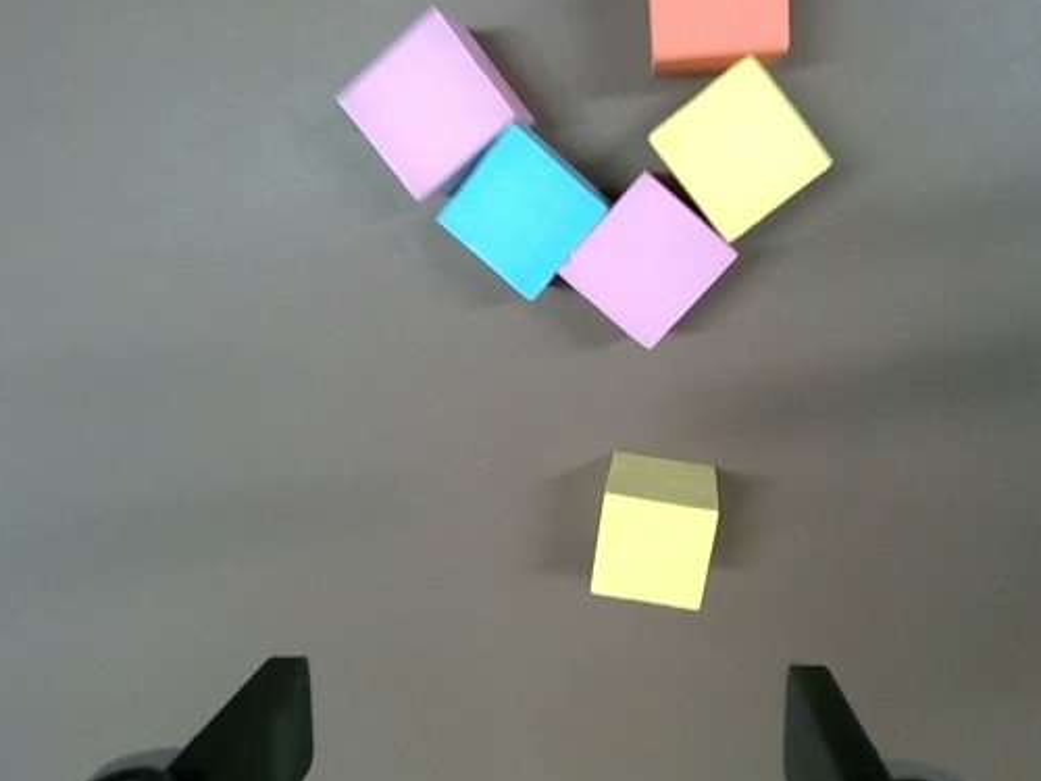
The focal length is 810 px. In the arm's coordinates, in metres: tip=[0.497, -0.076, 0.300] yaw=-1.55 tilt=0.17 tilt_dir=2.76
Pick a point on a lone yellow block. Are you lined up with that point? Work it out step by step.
Lone yellow block: pixel (658, 532)
Spot straight below the gripper: (619, 374)
Gap right in the image ≈ 0.024 m
Gap up in the image ≈ -0.071 m
Image right, in the arm's axes = (cos(yaw), sin(yaw)) = (cos(-1.55), sin(-1.55)) = (0.021, -1.000)
Image up, in the arm's axes = (-sin(yaw), cos(yaw)) = (1.000, 0.021)
Move = gap right × image right + gap up × image up = 0.024 × (0.021, -1.000) + (-0.071) × (1.000, 0.021) = (-0.070, -0.025) m
New position = tip + move = (0.497, -0.076) + (-0.070, -0.025) = (0.427, -0.101) m
Distance to move = √((-0.070)² + (-0.025)²) = 0.074 m
Lined up (within 0.02 m)? 0.074 ≥ 0.02, so no
